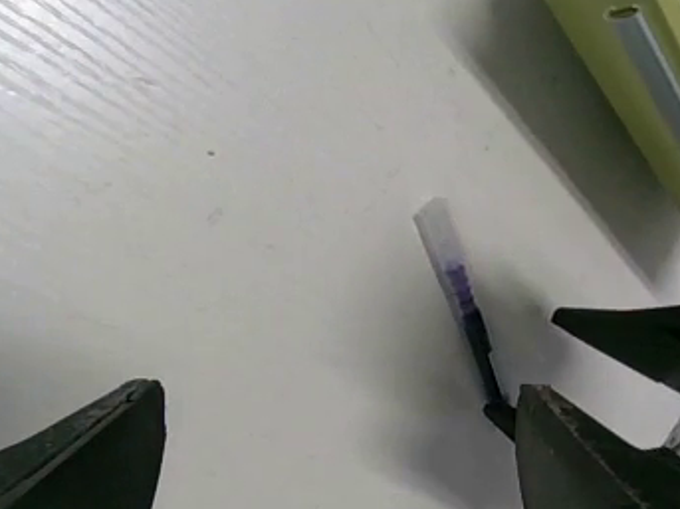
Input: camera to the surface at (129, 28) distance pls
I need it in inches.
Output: 9.2 inches
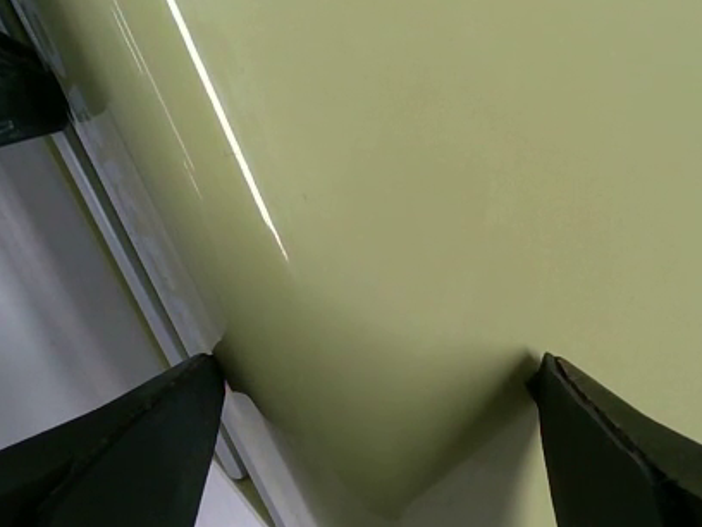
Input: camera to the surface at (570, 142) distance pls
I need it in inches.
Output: 5.7 inches
